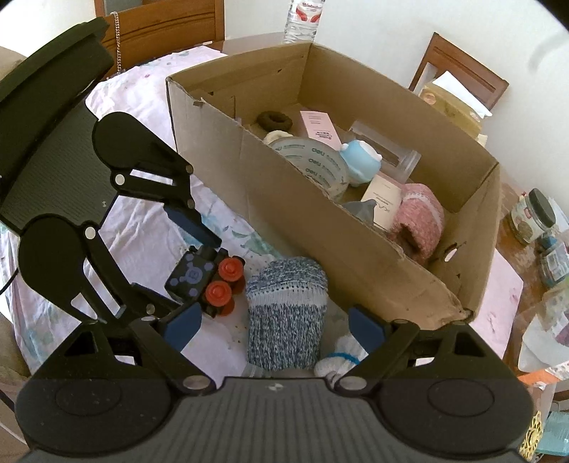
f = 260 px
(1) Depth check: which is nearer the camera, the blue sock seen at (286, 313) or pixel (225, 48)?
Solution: Going with the blue sock seen at (286, 313).
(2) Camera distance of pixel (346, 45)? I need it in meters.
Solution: It's 1.049m away.
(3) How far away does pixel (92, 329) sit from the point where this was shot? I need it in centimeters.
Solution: I'd estimate 6.9cm.
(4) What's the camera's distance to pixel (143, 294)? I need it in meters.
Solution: About 0.149m from the camera.
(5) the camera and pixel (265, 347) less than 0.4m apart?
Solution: Yes.
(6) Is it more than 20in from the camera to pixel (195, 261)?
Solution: No.
